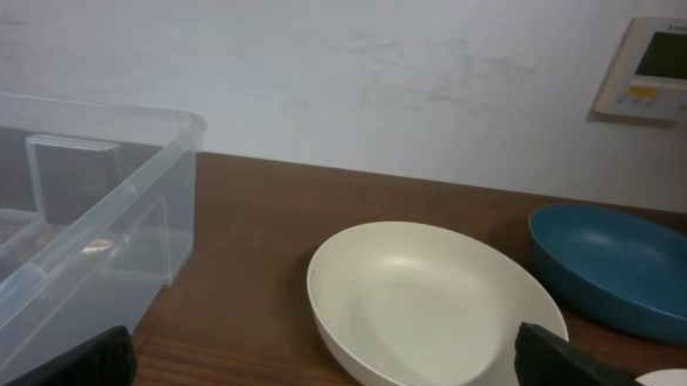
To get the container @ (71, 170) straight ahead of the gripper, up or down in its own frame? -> The gripper should go down.
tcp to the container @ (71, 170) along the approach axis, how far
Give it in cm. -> Something like 29.2cm.
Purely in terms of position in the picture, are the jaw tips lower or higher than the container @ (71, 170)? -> In the picture, the jaw tips appear lower than the container @ (71, 170).
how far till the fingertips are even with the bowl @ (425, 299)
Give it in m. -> I'd say 0.224m.
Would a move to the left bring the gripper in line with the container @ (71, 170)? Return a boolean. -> true
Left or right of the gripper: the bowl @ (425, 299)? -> From what I can see, right.
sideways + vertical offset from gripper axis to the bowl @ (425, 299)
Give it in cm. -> You'd move 10.3cm to the right and 15.9cm down.
